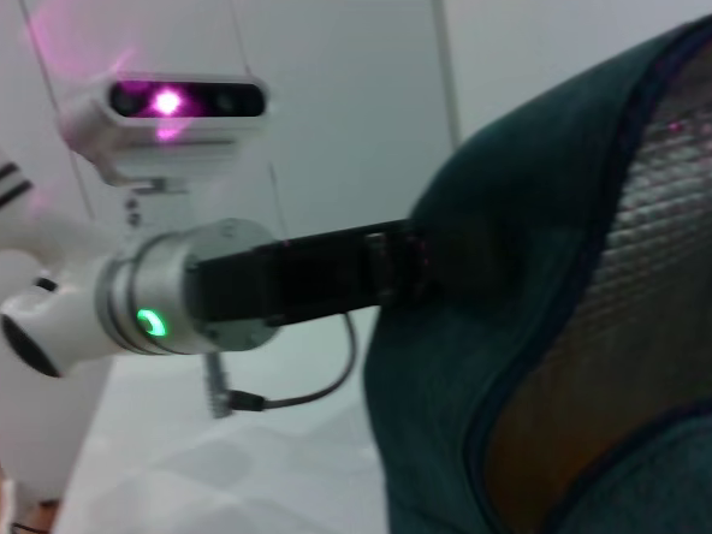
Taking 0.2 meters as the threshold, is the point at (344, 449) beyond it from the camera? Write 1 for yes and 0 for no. 1
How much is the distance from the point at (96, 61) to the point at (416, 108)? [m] 0.57 meters
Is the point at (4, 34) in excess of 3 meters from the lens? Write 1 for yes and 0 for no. 0
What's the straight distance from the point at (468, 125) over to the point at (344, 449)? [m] 0.93 meters
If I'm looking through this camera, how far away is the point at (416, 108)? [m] 1.37 meters
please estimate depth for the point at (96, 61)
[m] 1.27 meters
